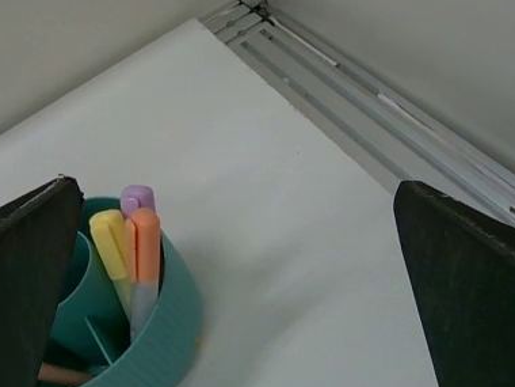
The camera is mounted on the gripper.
### Compute the lateral displacement of the round teal plastic organiser at <155, 363> from the center of the fingertips. [centimetres] Digits only. Count left as positive.
5.1

### how far is the round teal plastic organiser at <155, 363> in front of gripper along the direction its pointing
[centimetres] Digits only.
2.4

